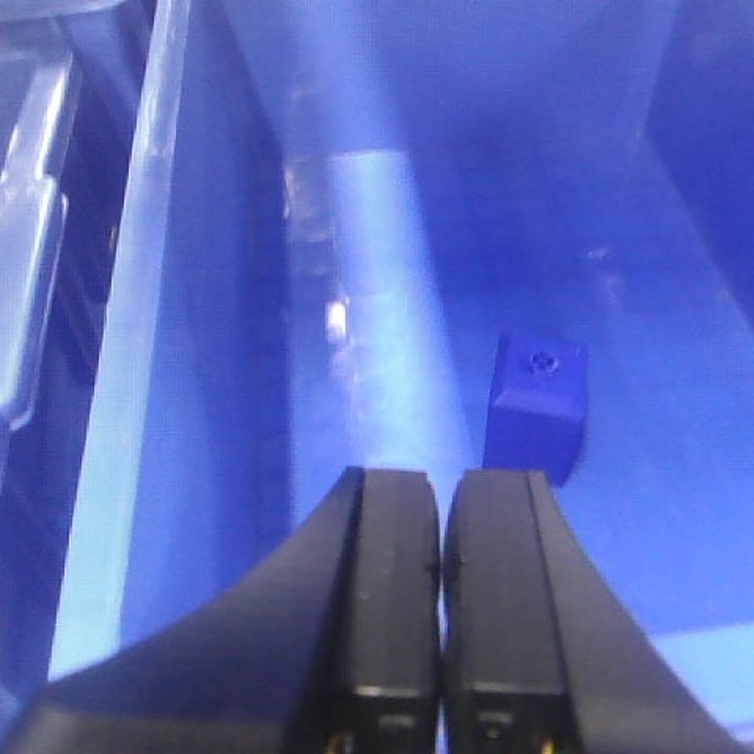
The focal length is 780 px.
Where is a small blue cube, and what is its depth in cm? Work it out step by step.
Position in the image: (536, 428)
Edges: (488, 405), (587, 415)
Span in the image = sqrt((587 - 488)^2 + (415 - 405)^2) = 100 px
Actual span: about 4.5 cm
Depth = focal length * actual span / span in the image = 780 * 4.5 / 100 = 35.1 cm
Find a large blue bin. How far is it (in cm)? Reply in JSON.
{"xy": [693, 187], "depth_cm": 53.5}
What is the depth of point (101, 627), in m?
0.207
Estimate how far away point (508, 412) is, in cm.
36.3
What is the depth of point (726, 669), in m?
0.199
